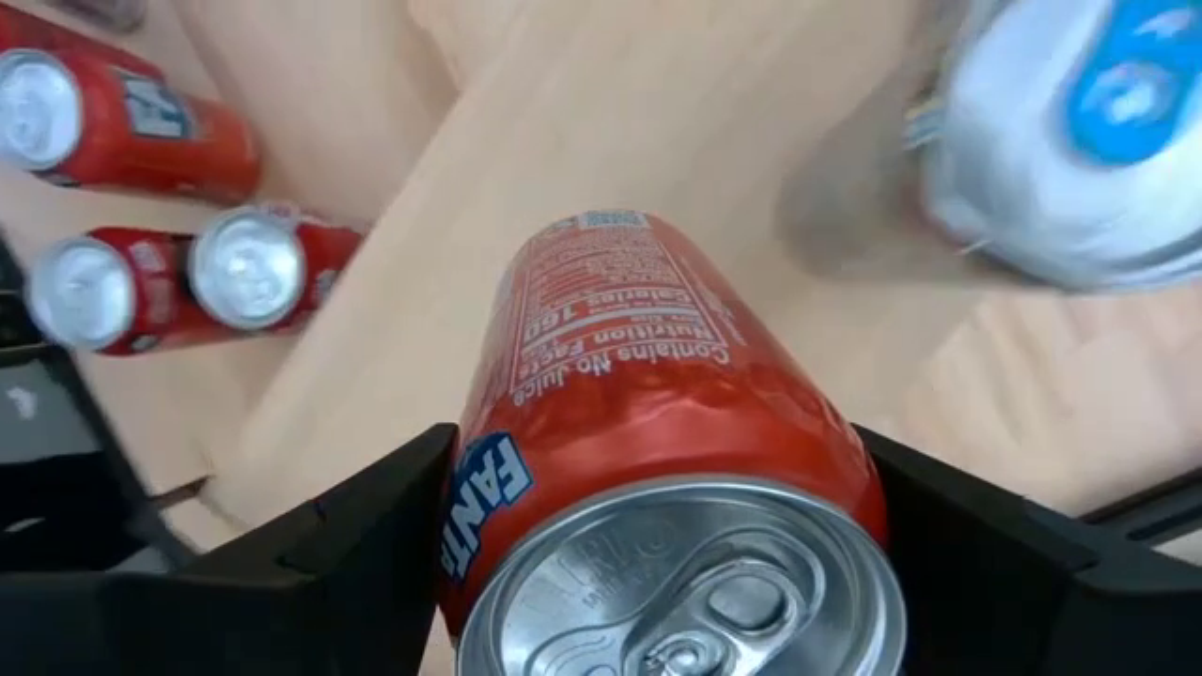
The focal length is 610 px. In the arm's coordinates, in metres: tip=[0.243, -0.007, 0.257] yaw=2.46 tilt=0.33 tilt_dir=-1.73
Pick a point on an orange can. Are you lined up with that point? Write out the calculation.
Orange can: pixel (656, 468)
Spot straight below the gripper: (654, 445)
Error right in the picture: about 0.003 m
Error up in the picture: about 0.008 m, ignoring height (the point only appears below the landing spot because of the viewpoint)
Picture right, in the arm's axes = (cos(yaw), sin(yaw)) = (cos(2.46), sin(2.46)) = (-0.777, 0.630)
Picture up, in the arm's axes = (-sin(yaw), cos(yaw)) = (-0.630, -0.777)
Move = error right * picture right + error up * picture up = 0.003 * (-0.777, 0.630) + 0.008 * (-0.630, -0.777) = (-0.007, -0.004) m
New position = tip + move = (0.243, -0.007) + (-0.007, -0.004) = (0.236, -0.011) m
Distance to move = sqrt((-0.007)^2 + (-0.004)^2) = 0.008 m
Lined up (within 0.02 m)? 0.008 < 0.02, so yes
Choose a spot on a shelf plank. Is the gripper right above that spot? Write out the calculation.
Shelf plank: pixel (620, 130)
Spot straight below the gripper: (654, 445)
Error right in the picture: about -0.022 m
Error up in the picture: about 0.087 m
Picture right, in the arm's axes = (cos(yaw), sin(yaw)) = (cos(2.46), sin(2.46)) = (-0.777, 0.630)
Picture up, in the arm's axes = (-sin(yaw), cos(yaw)) = (-0.630, -0.777)
Move = error right * picture right + error up * picture up = -0.022 * (-0.777, 0.630) + 0.087 * (-0.630, -0.777) = (-0.038, -0.081) m
New position = tip + move = (0.243, -0.007) + (-0.038, -0.081) = (0.205, -0.088) m
Distance to move = sqrt((-0.038)^2 + (-0.081)^2) = 0.089 m
Lined up (within 0.02 m)? 0.089 >= 0.02, so no
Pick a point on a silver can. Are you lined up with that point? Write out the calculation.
Silver can: pixel (1071, 153)
Spot straight below the gripper: (654, 445)
Error right in the picture: about 0.058 m
Error up in the picture: about 0.047 m
Picture right, in the arm's axes = (cos(yaw), sin(yaw)) = (cos(2.46), sin(2.46)) = (-0.777, 0.630)
Picture up, in the arm's axes = (-sin(yaw), cos(yaw)) = (-0.630, -0.777)
Move = error right * picture right + error up * picture up = 0.058 * (-0.777, 0.630) + 0.047 * (-0.630, -0.777) = (-0.075, 0.000) m
New position = tip + move = (0.243, -0.007) + (-0.075, 0.000) = (0.168, -0.007) m
Distance to move = sqrt((-0.075)^2 + 0.000^2) = 0.075 m
Lined up (within 0.02 m)? 0.075 >= 0.02, so no
